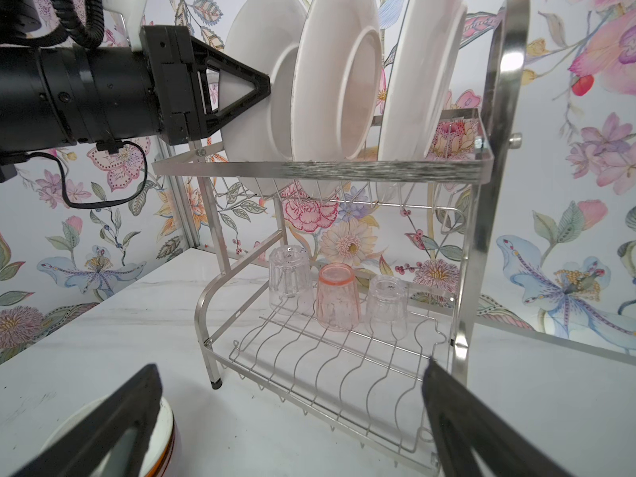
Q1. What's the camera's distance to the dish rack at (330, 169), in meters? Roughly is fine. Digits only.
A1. 0.18

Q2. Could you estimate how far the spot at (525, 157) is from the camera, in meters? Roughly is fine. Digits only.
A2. 0.43

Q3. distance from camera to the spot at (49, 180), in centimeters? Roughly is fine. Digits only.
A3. 53

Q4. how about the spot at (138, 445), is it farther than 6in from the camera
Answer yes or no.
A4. No

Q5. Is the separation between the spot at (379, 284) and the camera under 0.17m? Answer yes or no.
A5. No

